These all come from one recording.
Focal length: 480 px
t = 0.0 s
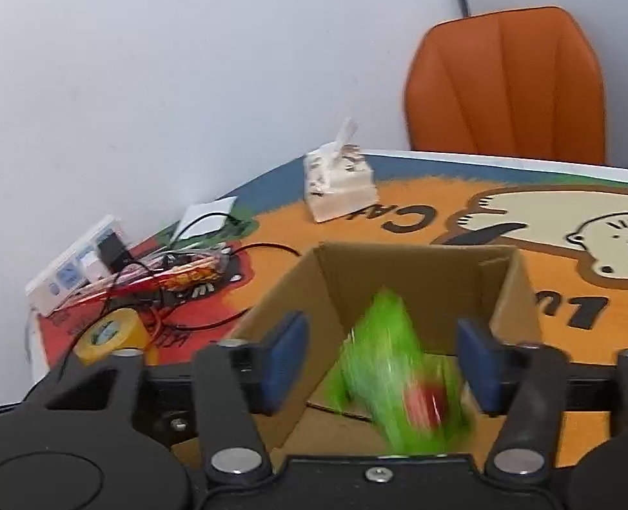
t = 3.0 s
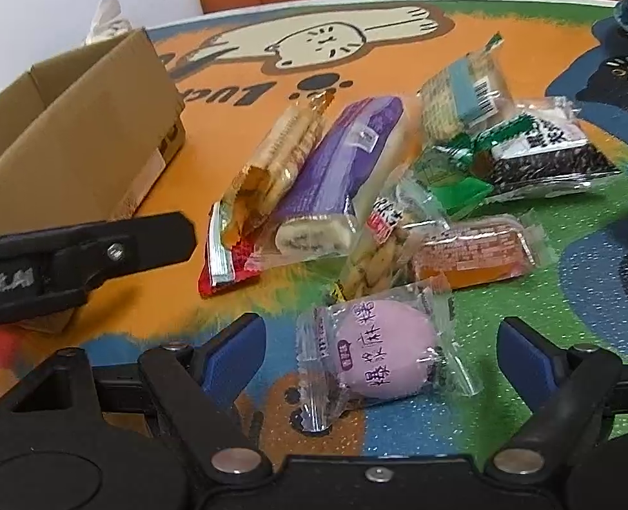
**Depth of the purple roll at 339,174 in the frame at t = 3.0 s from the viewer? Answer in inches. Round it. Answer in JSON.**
{"result_in": 9}

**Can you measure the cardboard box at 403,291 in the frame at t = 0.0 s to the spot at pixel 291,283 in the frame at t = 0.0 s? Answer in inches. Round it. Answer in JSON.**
{"result_in": 3}

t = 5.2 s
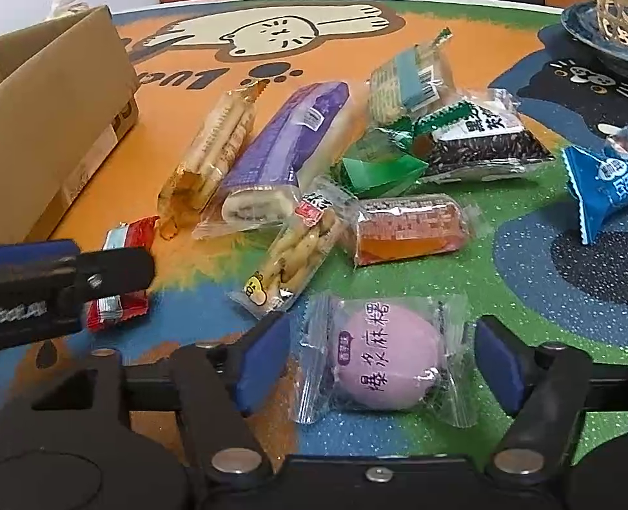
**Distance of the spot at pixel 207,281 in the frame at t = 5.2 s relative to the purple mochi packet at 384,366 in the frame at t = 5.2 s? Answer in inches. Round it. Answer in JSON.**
{"result_in": 5}

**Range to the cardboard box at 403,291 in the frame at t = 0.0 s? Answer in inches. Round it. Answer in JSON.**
{"result_in": 13}

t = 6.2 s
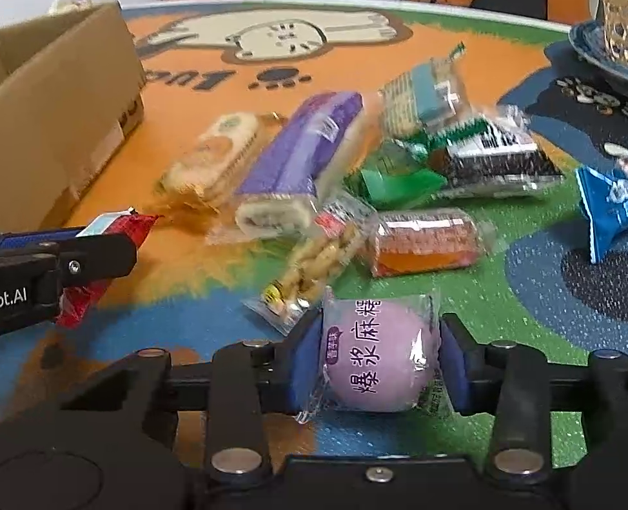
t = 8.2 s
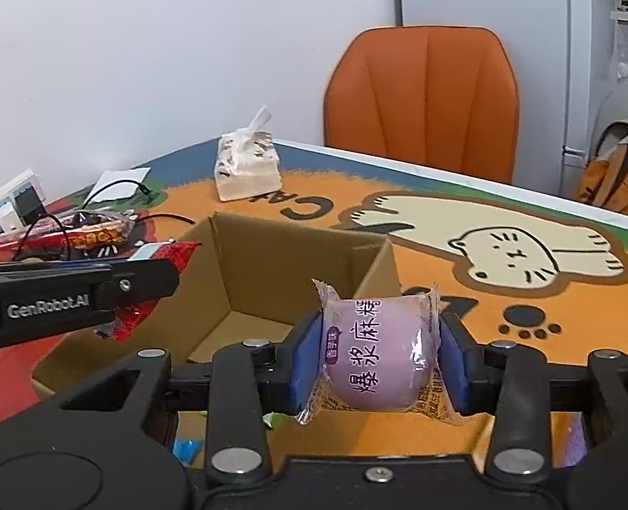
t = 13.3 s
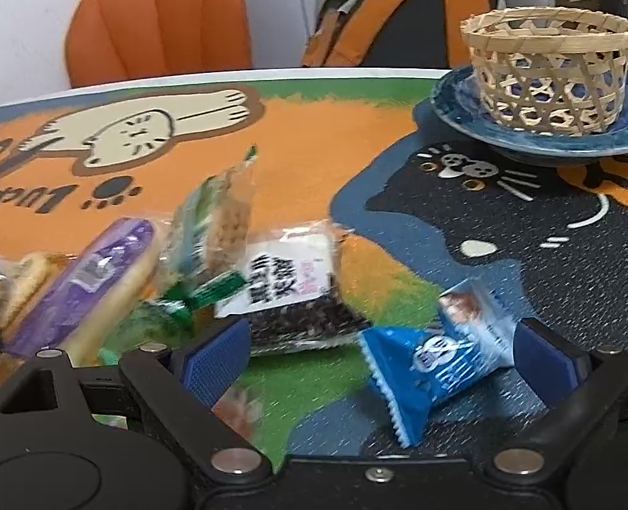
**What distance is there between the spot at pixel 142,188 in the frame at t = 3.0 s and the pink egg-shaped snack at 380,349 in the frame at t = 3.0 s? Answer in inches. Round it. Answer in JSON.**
{"result_in": 9}

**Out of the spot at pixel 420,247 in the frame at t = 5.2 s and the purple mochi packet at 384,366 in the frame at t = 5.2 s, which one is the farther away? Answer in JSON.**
{"result": "spot at pixel 420,247 in the frame at t = 5.2 s"}

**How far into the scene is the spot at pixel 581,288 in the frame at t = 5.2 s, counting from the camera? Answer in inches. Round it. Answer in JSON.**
{"result_in": 7}

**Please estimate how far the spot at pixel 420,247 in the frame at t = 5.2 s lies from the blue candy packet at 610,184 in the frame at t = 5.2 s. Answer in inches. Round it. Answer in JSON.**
{"result_in": 4}

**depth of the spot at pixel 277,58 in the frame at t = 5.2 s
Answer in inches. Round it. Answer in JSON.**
{"result_in": 16}

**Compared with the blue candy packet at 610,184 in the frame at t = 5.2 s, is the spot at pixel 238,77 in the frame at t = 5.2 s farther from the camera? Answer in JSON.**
{"result": true}

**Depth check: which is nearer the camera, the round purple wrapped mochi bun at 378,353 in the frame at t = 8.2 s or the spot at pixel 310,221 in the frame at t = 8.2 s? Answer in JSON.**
{"result": "round purple wrapped mochi bun at 378,353 in the frame at t = 8.2 s"}

